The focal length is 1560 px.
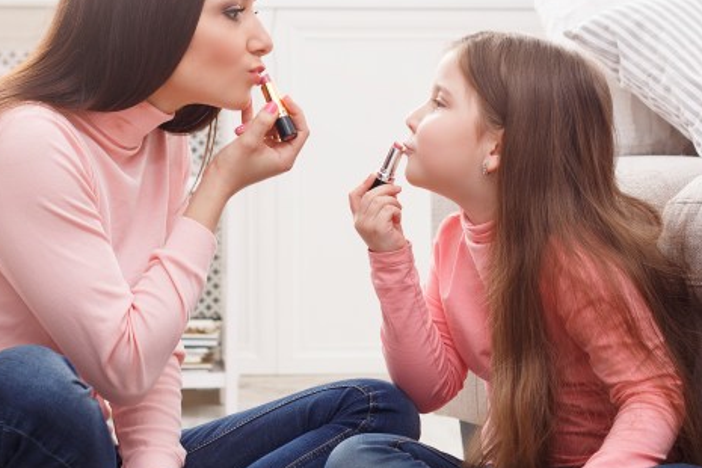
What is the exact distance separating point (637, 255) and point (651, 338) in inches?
3.7

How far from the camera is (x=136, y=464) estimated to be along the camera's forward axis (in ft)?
5.21

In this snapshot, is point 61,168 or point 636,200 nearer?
point 61,168

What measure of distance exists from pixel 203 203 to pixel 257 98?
1.18 meters

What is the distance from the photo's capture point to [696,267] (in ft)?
5.44

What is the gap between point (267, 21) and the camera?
349 cm

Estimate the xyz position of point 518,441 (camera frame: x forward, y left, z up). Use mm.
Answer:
(1588, -171, -212)

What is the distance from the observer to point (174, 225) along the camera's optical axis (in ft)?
5.41

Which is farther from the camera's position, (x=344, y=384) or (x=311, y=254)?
(x=311, y=254)

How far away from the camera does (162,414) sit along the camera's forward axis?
1.61m

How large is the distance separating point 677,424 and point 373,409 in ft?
1.07

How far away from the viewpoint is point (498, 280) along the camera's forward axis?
1620 mm

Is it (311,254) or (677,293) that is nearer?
(677,293)

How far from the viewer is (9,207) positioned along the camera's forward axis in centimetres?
144

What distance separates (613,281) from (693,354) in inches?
6.4

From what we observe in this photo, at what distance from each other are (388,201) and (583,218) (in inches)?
8.0

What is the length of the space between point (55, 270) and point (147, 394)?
0.21 meters

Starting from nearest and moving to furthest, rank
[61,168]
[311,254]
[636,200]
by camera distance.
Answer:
[61,168], [636,200], [311,254]

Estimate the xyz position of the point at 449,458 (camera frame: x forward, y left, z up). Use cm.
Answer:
(164, -10, -24)

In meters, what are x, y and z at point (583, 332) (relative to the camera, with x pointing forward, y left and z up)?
(1.59, -0.24, -0.10)

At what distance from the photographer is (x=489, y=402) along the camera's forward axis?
5.35ft

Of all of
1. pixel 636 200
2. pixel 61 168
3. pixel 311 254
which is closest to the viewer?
pixel 61 168

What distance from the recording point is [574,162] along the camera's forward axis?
1663mm
